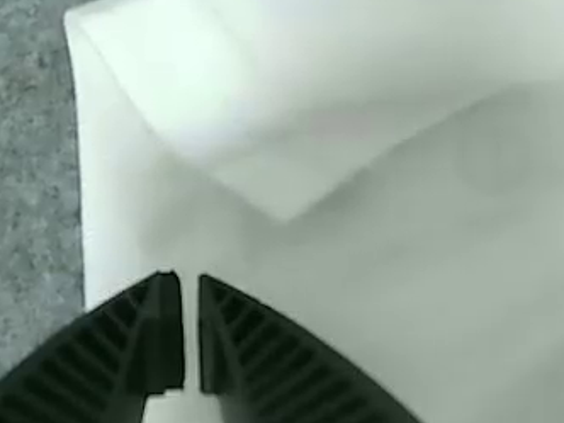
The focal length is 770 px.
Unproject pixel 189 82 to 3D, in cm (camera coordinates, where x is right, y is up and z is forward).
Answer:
(-1.6, 2.3, 13.4)

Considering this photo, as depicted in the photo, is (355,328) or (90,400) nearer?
(90,400)

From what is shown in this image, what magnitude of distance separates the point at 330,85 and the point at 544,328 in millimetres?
53

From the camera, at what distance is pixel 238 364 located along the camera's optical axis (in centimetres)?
10.8

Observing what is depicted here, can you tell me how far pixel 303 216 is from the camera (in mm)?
129

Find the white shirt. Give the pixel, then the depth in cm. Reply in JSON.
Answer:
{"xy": [451, 101], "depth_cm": 13.1}

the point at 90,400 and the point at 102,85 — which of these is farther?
the point at 102,85

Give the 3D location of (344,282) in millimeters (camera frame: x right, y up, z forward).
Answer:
(10, -12, 128)

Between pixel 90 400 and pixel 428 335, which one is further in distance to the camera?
pixel 428 335

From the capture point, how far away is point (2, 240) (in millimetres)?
137

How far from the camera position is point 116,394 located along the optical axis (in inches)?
3.98

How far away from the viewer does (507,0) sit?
0.130 meters

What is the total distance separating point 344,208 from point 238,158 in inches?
0.79

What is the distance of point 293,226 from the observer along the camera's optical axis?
129 mm

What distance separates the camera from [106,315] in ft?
0.377

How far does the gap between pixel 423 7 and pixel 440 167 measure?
2.7cm

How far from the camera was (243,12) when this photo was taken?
5.23 inches
